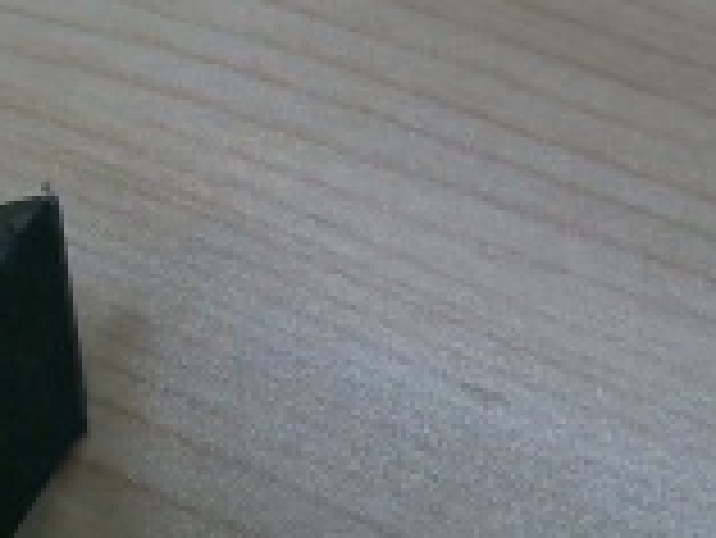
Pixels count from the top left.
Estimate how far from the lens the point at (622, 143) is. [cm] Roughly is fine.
About 10 centimeters

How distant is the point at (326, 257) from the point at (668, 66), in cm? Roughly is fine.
About 4 centimeters

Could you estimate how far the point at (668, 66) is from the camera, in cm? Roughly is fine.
About 11 centimeters

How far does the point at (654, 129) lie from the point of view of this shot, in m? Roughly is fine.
About 0.10 meters

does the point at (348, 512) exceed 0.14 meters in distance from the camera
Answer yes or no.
No

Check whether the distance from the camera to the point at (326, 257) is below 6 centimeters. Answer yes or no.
No

